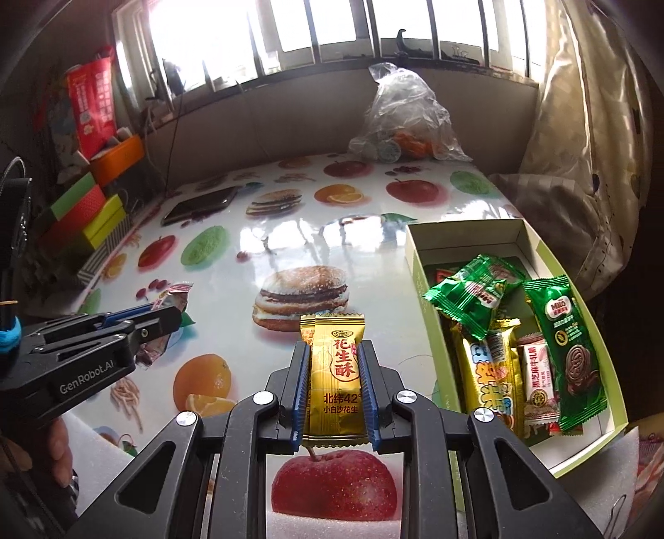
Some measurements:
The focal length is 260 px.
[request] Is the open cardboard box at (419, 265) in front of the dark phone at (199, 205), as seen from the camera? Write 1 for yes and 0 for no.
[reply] 1
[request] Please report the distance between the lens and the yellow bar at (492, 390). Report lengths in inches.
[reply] 4.7 inches
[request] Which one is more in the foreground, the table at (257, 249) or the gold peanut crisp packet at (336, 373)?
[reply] The gold peanut crisp packet
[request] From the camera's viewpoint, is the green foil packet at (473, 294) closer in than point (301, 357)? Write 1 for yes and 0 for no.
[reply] 0
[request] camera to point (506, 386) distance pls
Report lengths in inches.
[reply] 5.0 inches
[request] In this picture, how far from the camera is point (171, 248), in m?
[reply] 0.357 meters
